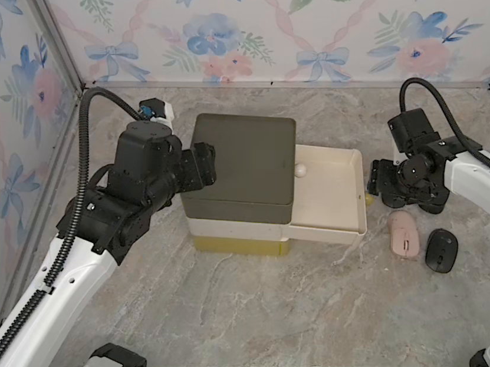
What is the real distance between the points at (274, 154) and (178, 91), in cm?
49.1
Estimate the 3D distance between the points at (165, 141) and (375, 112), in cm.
76.1
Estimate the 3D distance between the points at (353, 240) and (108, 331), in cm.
49.3
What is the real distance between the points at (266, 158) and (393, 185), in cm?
24.3
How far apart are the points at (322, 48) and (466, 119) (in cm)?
42.7
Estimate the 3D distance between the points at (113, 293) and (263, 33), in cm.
70.8
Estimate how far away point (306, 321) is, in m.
0.844
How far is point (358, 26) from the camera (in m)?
1.130
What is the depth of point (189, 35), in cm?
115.5
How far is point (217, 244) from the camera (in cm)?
93.0
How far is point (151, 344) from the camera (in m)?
0.818
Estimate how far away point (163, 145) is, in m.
0.549
